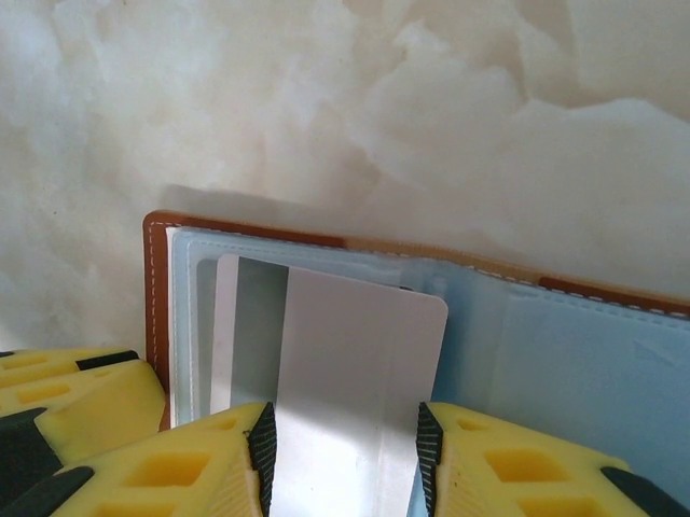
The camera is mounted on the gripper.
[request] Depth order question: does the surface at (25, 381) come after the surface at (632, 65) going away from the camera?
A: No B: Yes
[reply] B: Yes
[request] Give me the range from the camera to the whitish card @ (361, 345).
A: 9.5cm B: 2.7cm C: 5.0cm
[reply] A: 9.5cm
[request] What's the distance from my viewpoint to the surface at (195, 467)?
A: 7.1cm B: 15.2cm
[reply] A: 7.1cm
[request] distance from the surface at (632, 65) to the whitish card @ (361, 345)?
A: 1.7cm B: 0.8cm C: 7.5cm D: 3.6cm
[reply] C: 7.5cm
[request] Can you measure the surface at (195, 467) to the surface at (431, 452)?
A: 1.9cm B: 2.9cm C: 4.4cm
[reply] C: 4.4cm
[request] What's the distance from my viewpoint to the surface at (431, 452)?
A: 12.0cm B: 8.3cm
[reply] B: 8.3cm
